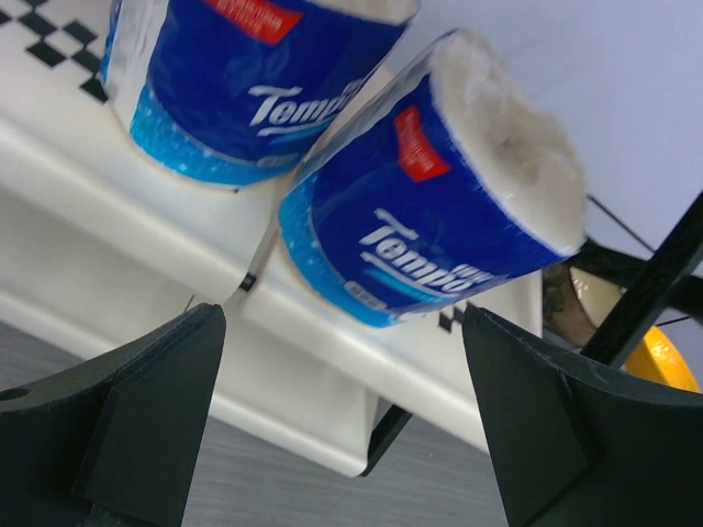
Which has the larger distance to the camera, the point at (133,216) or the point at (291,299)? the point at (291,299)
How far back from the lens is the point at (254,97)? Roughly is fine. 165 millimeters
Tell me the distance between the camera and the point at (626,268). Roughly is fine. 324 millimeters
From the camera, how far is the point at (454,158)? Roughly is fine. 150 millimeters
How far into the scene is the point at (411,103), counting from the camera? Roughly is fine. 158 millimeters
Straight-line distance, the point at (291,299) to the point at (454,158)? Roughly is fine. 110 millimeters
